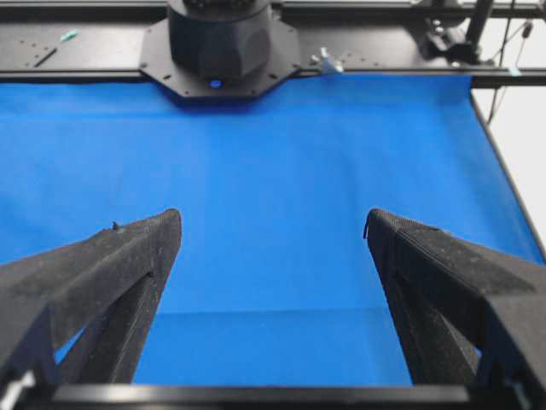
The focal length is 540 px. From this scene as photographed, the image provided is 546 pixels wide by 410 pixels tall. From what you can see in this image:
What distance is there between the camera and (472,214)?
559 millimetres

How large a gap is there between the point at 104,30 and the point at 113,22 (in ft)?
0.070

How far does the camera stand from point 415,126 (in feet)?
2.112

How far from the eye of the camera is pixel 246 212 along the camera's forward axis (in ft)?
1.806

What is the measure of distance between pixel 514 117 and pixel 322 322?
1.256ft

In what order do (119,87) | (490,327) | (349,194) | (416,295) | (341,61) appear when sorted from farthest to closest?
1. (341,61)
2. (119,87)
3. (349,194)
4. (416,295)
5. (490,327)

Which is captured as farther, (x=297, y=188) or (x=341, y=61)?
(x=341, y=61)

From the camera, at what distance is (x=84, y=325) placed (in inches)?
4.07

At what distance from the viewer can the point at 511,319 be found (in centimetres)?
8.8

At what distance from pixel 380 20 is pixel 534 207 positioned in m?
0.373

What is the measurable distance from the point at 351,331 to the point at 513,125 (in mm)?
356

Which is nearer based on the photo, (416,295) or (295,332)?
(416,295)

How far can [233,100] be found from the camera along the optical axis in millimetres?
642

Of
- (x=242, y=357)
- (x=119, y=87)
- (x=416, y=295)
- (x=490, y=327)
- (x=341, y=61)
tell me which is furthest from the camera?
(x=341, y=61)

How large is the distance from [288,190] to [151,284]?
0.433m

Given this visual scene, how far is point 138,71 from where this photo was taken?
26.14 inches

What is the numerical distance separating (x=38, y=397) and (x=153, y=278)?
60 mm

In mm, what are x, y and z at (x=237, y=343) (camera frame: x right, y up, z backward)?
(-22, -120, -458)

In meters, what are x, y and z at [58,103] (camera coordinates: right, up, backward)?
(-0.242, 0.115, -0.640)

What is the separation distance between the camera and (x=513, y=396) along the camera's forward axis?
0.083 metres

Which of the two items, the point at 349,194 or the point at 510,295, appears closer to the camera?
the point at 510,295

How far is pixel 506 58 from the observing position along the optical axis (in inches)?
29.37

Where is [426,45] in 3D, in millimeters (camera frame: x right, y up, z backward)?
(229, 218, -761)
